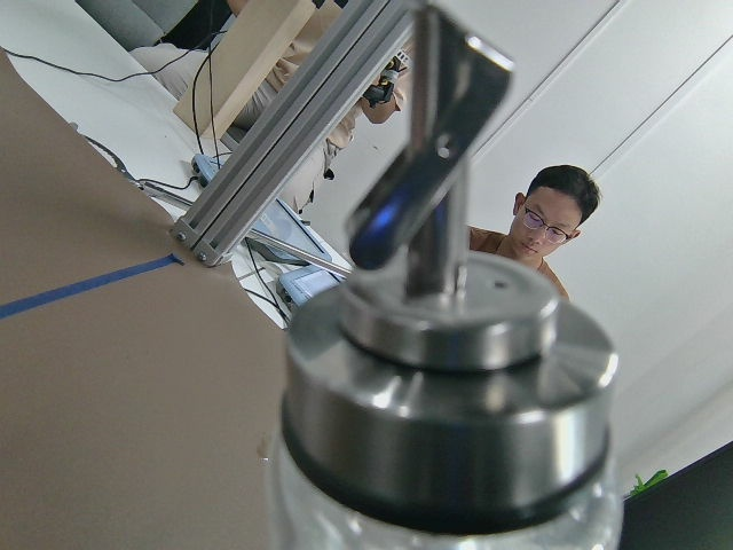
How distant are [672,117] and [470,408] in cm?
245.6

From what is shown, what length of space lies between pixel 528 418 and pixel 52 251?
43.5 centimetres

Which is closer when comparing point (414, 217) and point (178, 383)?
point (414, 217)

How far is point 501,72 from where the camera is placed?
15.8 centimetres

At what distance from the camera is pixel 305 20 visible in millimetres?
1213

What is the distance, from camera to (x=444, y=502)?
0.15 metres

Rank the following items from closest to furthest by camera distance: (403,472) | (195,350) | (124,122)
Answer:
(403,472), (195,350), (124,122)

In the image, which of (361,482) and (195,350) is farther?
(195,350)

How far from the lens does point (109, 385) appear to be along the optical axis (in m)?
0.39

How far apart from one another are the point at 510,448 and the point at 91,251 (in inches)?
17.68

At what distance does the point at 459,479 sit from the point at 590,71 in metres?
2.41

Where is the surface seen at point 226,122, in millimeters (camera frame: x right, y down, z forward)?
(-342, -365, 1277)

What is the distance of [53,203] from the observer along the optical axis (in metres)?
0.50

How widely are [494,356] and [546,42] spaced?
93.30 inches

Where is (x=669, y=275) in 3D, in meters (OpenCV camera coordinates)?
(1.304, 0.010, 2.287)

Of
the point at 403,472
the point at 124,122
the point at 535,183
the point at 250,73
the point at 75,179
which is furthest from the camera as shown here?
the point at 535,183

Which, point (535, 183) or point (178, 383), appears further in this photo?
point (535, 183)

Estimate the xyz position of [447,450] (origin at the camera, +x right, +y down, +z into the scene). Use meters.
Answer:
(0.023, 0.051, 0.151)

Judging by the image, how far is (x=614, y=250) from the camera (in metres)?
2.31

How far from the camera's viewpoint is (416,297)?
0.18 meters

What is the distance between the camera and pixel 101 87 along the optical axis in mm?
1049

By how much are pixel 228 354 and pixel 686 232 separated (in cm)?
229.3

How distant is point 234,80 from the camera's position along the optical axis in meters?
1.20
